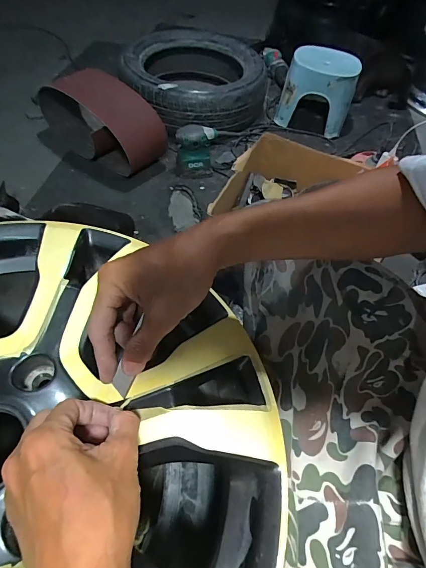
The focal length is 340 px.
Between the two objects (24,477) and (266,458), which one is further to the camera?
(266,458)

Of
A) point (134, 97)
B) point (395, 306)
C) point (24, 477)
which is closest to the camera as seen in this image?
point (24, 477)

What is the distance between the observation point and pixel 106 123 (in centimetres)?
93.1

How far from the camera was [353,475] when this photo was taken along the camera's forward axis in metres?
0.31

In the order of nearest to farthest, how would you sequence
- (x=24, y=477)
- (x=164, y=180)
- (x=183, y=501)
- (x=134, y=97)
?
(x=24, y=477), (x=183, y=501), (x=134, y=97), (x=164, y=180)

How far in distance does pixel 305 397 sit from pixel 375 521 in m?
0.12

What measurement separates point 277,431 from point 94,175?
975 mm

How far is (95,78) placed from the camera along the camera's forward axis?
897mm

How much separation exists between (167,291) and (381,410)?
0.28 m

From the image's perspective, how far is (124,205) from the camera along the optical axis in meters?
0.99

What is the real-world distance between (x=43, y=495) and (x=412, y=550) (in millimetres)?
324

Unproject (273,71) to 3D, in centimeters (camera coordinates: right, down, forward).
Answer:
(26.1, -92.5, 146.2)

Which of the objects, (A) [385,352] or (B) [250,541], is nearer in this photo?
(B) [250,541]

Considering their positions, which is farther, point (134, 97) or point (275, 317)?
point (134, 97)

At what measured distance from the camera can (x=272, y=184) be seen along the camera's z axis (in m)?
0.95

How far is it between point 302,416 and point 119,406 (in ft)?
0.61

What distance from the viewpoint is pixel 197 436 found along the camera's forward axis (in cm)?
27.5

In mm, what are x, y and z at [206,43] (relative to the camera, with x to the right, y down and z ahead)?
(-28, -979, 1372)

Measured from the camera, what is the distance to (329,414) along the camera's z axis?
0.36 meters

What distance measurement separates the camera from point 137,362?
282 mm

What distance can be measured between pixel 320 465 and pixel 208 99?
42.06 inches

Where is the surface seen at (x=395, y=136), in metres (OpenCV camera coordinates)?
(0.697, -0.565, 1.288)

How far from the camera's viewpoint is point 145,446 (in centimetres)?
27.6
